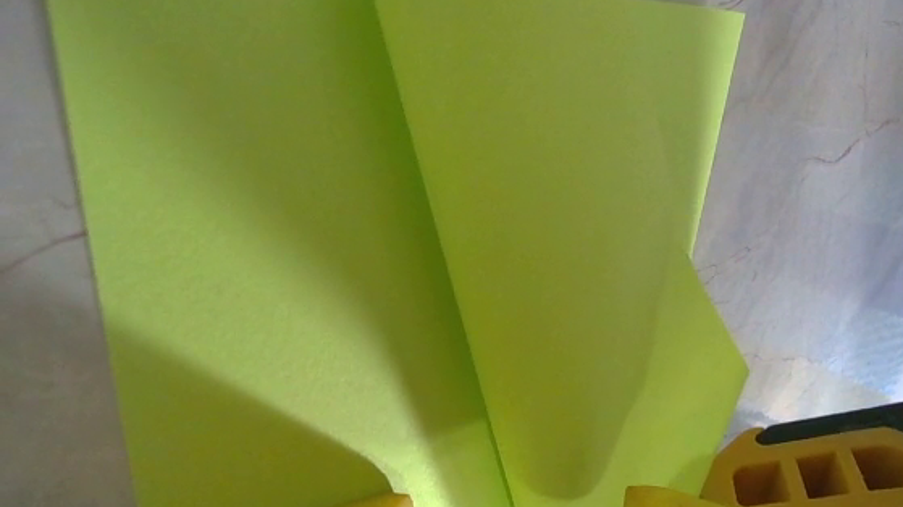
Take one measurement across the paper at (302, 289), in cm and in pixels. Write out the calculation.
Real size ≈ 3.7 cm
Edge pixels: (109, 344), (440, 251)
Size in pixels = √((440 - 109)² + (344 - 251)²) = 344 px
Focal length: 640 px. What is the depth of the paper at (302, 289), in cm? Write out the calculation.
Distance = focal length · real size / size in pixels = 640 · 3.7 / 344 = 6.9 cm
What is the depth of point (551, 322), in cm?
9.2
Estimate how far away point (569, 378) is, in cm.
9.6
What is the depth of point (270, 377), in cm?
7.0
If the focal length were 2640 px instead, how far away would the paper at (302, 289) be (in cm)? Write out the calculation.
Distance = focal length · real size / size in pixels = 2640 · 3.7 / 344 = 28.4 cm
